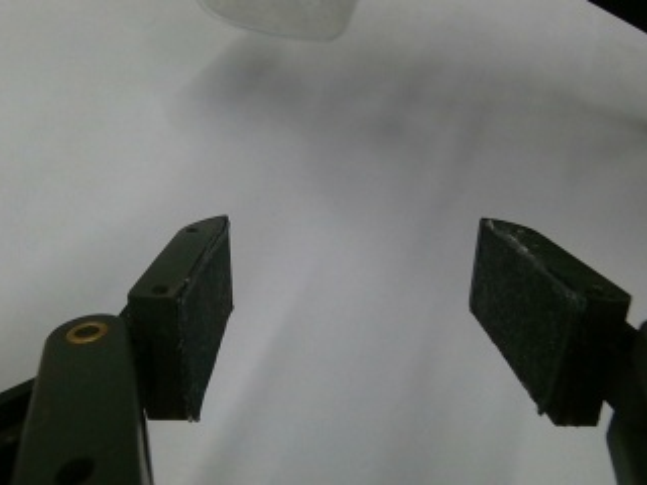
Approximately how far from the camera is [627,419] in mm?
69

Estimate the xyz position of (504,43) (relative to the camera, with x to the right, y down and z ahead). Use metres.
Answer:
(0.138, -0.152, 0.337)

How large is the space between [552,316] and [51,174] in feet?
0.687

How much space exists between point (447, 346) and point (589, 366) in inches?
5.53

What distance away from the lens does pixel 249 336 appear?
18.8 centimetres

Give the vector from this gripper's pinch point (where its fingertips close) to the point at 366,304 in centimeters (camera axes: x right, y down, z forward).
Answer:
(1.4, 2.7, 9.8)

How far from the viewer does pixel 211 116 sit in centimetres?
23.7

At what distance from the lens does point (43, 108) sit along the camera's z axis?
0.212 meters

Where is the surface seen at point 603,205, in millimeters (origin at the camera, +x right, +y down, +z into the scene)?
(179, -24, 286)

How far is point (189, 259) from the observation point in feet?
0.268

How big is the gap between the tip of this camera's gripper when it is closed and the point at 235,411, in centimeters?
9.8

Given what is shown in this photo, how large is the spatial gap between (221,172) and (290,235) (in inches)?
1.90

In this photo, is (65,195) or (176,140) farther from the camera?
(176,140)

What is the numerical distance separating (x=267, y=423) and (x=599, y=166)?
0.900 ft

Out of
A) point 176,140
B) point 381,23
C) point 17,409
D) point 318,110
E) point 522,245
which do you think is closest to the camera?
point 17,409

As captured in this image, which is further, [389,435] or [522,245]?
[389,435]

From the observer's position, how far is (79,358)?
62 mm

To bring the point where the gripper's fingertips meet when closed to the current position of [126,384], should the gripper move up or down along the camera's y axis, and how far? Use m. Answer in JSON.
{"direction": "down", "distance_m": 0.017}

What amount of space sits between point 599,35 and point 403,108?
22.6 centimetres

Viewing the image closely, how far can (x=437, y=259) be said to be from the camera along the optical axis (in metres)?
0.232

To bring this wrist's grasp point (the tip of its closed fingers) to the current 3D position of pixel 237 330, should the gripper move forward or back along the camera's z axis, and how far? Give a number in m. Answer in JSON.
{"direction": "forward", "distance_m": 0.076}

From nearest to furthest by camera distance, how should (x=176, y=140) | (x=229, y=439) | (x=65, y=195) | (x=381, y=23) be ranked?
(x=229, y=439)
(x=65, y=195)
(x=176, y=140)
(x=381, y=23)

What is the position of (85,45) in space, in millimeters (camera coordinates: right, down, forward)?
(-132, -109, 237)

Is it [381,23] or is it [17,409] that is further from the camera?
[381,23]

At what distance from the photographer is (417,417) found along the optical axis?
191mm

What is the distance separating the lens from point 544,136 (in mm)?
301

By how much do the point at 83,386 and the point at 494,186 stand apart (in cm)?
25.5
